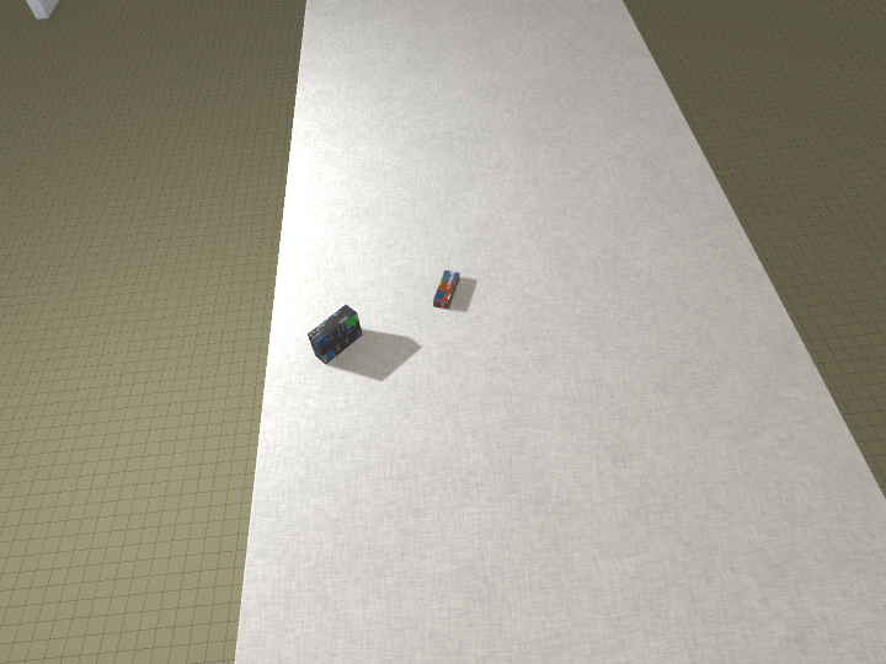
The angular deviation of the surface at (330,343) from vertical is 0°.
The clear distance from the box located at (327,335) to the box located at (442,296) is 8.9 centimetres.
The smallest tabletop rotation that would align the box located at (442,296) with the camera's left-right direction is 74°.
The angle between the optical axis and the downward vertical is 38°.
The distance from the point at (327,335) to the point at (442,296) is 14.4 centimetres.
